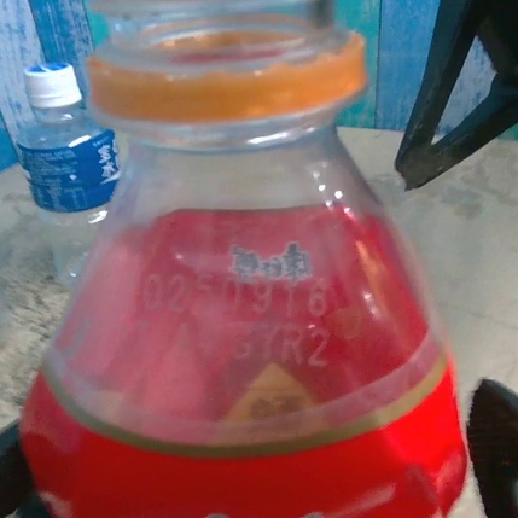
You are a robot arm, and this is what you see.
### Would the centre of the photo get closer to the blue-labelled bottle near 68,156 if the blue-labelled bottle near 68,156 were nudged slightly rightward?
yes

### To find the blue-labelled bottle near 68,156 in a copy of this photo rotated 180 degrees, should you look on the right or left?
right

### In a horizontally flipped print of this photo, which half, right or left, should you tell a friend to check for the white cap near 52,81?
right

